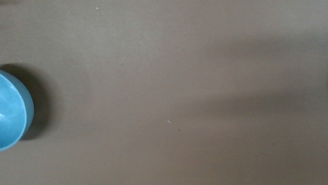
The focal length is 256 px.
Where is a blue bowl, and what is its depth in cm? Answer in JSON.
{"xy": [1, 109], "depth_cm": 42.7}
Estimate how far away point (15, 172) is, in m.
0.469
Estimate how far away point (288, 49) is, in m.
0.418
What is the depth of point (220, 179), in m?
0.475
